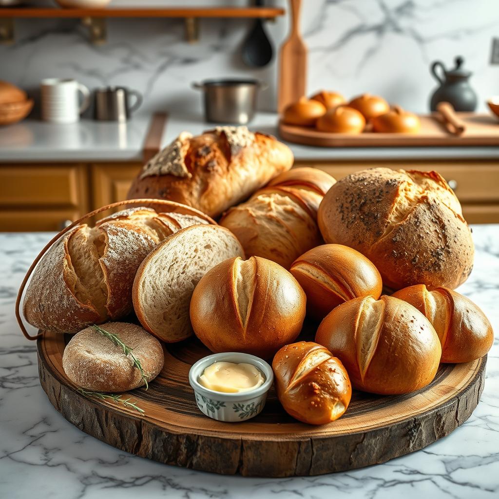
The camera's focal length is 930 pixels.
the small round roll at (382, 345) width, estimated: 12cm.
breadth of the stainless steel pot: 12cm.
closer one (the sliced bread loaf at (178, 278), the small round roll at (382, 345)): The small round roll.
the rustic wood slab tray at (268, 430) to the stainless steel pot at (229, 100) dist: 139cm.
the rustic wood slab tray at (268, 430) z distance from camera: 87cm.
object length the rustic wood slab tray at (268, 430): 38cm.
